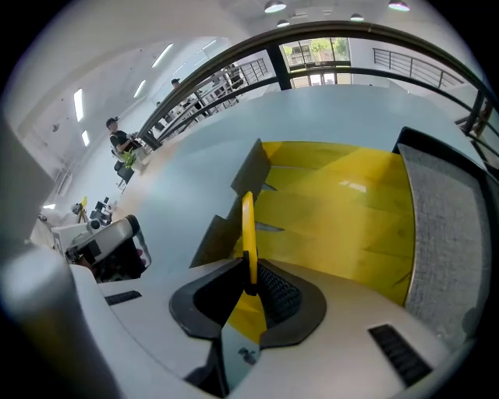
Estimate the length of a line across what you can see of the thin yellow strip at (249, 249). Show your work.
Physical size ≈ 8.7 cm
Opposite edges: (246, 194), (252, 284)
Size in pixels = √((252 − 246)² + (284 − 194)²) = 90 px
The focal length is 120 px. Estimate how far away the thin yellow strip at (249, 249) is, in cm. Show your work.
Distance from the camera = focal length × physical size / size in pixels = 120 × 8.7 / 90 = 11.6 cm
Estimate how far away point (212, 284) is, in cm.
6.4
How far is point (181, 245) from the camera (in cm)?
19.3
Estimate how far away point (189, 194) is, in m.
0.261
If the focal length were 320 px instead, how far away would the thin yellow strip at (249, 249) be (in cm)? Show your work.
Distance from the camera = focal length × physical size / size in pixels = 320 × 8.7 / 90 = 30.9 cm
